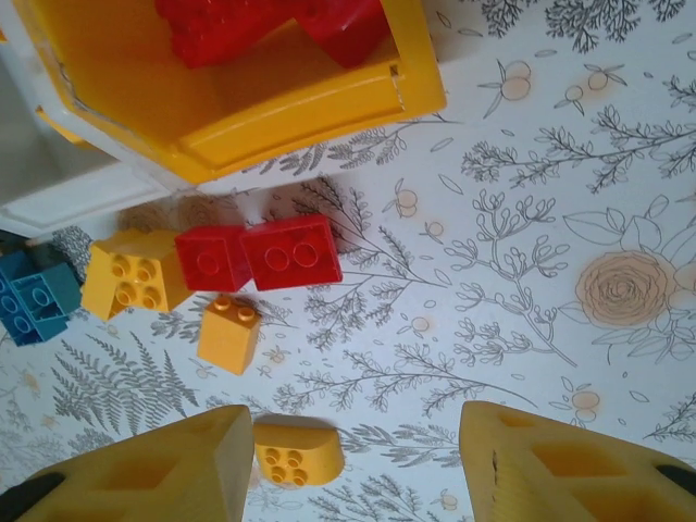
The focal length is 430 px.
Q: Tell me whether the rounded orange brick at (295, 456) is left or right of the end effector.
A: left
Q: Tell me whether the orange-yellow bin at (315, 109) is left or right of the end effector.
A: left
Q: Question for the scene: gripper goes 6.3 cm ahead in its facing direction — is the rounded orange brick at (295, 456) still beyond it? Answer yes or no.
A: yes
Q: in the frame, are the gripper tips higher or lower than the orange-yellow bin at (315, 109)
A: lower
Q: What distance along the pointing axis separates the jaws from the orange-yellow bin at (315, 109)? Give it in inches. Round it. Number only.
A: 4
